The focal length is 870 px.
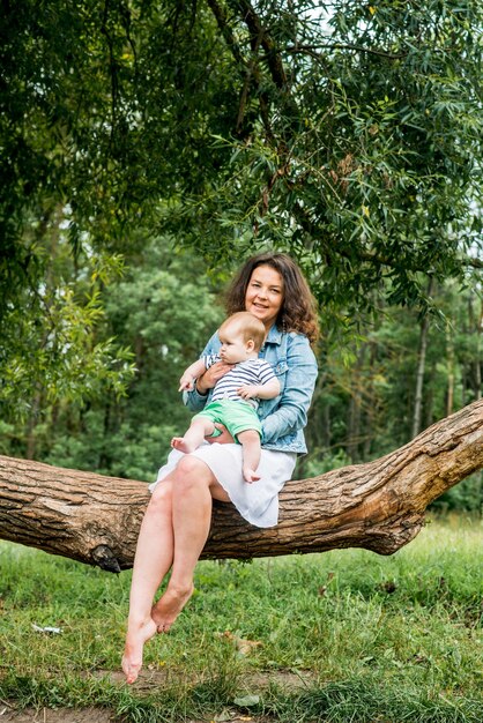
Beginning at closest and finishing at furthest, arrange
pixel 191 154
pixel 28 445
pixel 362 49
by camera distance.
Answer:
pixel 362 49, pixel 191 154, pixel 28 445

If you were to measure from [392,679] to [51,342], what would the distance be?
20.9 ft

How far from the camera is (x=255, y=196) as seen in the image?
16.8 ft

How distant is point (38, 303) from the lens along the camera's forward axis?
29.3 ft

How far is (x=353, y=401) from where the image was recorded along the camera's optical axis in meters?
19.6

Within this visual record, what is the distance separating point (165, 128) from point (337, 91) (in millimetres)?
2059

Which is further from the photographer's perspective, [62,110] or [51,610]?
[62,110]

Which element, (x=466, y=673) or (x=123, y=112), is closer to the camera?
(x=466, y=673)

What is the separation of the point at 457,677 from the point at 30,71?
17.9 ft

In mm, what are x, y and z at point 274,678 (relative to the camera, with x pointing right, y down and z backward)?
(162, 1560, -4266)

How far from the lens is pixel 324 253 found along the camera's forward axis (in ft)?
19.3

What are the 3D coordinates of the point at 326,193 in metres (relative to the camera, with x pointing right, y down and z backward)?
(0.50, -0.99, -5.09)

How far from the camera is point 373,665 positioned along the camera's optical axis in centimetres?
445

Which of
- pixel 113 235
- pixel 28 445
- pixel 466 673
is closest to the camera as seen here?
pixel 466 673

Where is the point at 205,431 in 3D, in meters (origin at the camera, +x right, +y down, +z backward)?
(-0.15, 0.29, -3.58)

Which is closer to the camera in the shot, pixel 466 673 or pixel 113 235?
pixel 466 673

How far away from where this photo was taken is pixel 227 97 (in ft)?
21.3

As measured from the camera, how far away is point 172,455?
12.5 ft

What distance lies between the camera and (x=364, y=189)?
484cm

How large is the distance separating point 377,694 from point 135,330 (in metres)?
14.2

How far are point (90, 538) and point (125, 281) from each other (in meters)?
14.7

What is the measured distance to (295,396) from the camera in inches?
149

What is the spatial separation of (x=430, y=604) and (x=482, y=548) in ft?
5.28
